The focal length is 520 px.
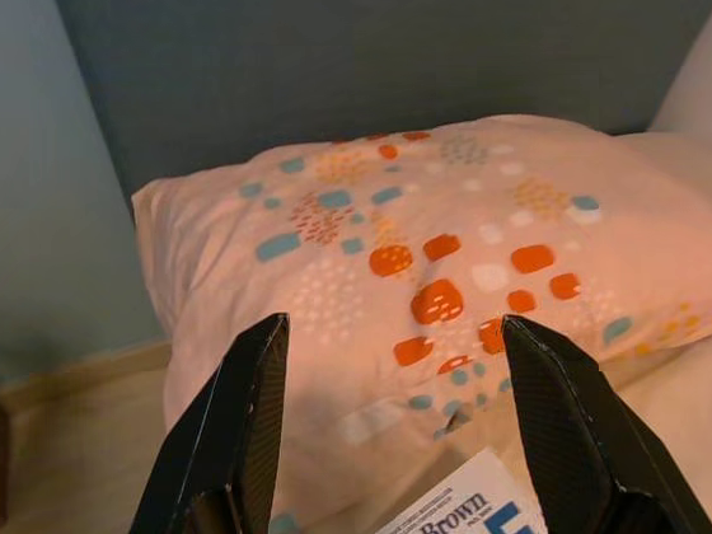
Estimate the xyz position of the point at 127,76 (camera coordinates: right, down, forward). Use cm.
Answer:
(-21.8, -18.1, 49.9)

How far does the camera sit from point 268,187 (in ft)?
1.637

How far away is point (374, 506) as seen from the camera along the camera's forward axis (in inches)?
15.20

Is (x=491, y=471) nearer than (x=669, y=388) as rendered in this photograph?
Yes

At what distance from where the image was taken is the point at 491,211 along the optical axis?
45.9cm

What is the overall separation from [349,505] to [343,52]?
1.479 feet

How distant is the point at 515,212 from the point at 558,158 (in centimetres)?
12.1

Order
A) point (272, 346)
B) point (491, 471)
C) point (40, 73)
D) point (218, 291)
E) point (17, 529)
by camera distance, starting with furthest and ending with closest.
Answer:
point (17, 529), point (40, 73), point (218, 291), point (491, 471), point (272, 346)

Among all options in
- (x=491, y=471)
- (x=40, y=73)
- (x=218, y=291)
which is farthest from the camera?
(x=40, y=73)

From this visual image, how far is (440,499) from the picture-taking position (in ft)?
1.184

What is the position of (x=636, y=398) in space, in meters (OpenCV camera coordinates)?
(0.256, 0.120, 0.478)

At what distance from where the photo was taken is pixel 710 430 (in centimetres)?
45.3

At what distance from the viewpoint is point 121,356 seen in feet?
3.039

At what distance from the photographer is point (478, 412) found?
15.96 inches

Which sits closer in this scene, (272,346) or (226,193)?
(272,346)

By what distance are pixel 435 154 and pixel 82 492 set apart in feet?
2.496

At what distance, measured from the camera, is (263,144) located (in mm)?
613

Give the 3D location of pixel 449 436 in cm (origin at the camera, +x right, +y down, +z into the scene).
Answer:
(7.4, 13.4, 41.5)

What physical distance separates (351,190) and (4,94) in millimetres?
394

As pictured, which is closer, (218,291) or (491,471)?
(491,471)

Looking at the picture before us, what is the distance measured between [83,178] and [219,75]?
26.0 centimetres

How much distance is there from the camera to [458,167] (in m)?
0.511

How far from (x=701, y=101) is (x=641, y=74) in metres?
0.121
